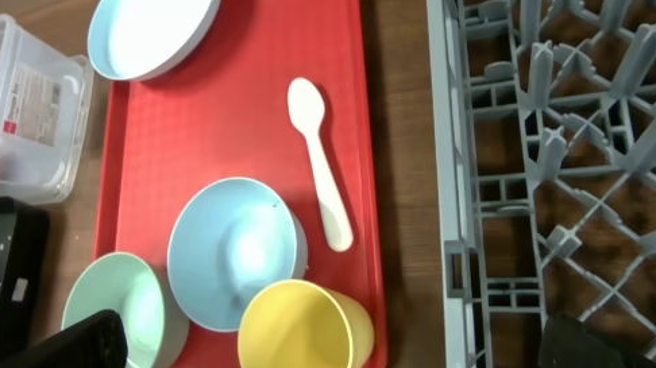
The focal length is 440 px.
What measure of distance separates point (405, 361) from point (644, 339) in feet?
0.49

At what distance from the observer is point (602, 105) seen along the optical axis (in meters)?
0.29

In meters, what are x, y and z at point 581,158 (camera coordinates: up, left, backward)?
(0.018, -0.174, -0.296)

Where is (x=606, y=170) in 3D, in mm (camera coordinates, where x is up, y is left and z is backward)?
(9, -183, -283)

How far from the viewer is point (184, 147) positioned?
450 mm

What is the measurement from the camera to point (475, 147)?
33.0 cm

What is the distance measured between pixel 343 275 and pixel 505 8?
24.1cm

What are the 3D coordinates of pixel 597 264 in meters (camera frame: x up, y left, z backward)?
(-0.053, -0.175, -0.282)

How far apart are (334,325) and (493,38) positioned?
255 millimetres

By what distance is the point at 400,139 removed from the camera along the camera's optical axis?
1.185ft

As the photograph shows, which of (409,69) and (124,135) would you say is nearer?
(409,69)

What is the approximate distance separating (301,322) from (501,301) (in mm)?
142

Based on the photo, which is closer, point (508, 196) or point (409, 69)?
point (508, 196)

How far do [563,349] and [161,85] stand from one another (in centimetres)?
48.2

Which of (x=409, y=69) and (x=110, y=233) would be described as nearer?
(x=409, y=69)

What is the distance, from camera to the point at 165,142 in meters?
0.46

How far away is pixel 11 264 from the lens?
1.506ft

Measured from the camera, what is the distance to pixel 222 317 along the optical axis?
359 millimetres

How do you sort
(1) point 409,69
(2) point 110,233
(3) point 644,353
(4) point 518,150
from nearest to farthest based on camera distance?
(3) point 644,353, (4) point 518,150, (1) point 409,69, (2) point 110,233

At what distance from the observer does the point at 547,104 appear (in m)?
0.30

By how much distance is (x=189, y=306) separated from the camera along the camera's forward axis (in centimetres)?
35.1

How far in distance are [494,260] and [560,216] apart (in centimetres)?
5.4

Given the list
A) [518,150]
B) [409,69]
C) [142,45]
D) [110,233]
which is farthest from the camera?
[142,45]
